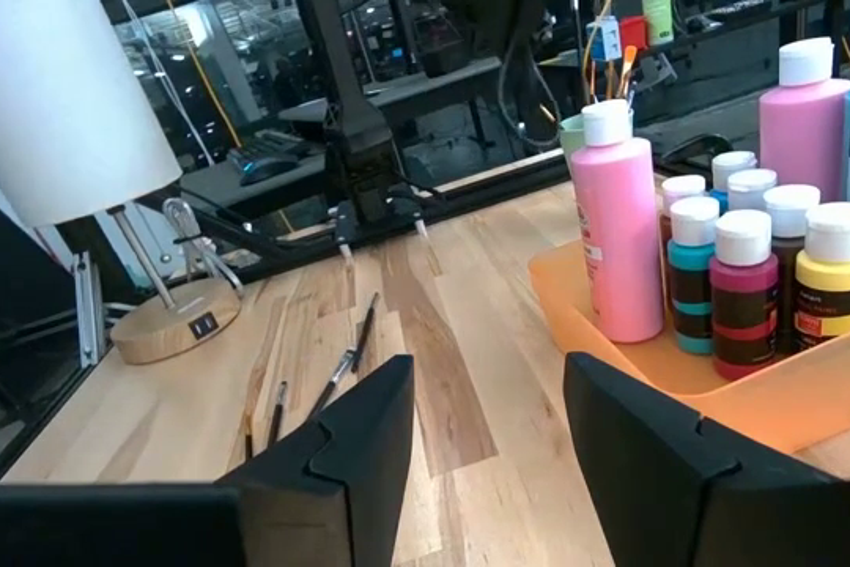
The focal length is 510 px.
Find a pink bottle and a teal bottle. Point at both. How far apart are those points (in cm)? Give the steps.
Pink bottle: pixel (613, 164), depth ~ 30.5 cm
Teal bottle: pixel (696, 210), depth ~ 29.8 cm
Gap in the image plane ~ 5.5 cm
Depth gap = 30.5 - 29.8 = 0.7 cm
Total distance = sqrt(gap in the image plane**2 + depth gap**2) = sqrt(5.5**2 + 0.7**2) = 5.5 cm
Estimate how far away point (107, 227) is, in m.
0.650
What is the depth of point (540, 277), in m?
0.365
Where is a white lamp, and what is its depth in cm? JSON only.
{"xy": [38, 88], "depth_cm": 44.7}
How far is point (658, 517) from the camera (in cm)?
6.8
